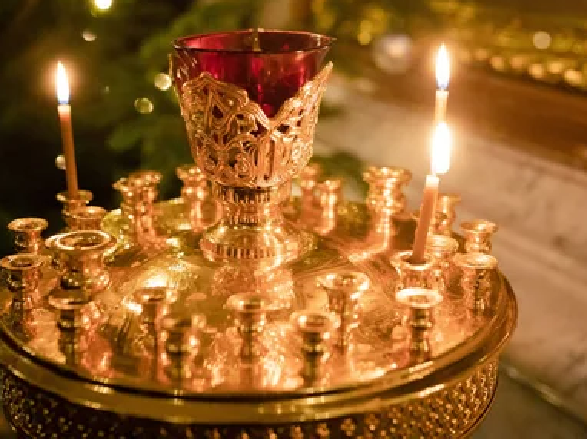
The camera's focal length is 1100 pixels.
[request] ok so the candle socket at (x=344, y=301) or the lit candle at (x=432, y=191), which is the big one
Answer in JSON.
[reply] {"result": "lit candle"}
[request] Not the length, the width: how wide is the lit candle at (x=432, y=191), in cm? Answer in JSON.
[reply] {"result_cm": 0.7}
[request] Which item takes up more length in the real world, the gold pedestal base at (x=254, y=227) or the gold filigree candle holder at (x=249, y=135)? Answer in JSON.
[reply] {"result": "gold filigree candle holder"}
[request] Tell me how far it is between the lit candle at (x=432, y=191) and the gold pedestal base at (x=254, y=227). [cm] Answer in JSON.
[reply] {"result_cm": 13.2}
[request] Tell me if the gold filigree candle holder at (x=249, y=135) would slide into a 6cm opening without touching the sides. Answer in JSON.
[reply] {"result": false}
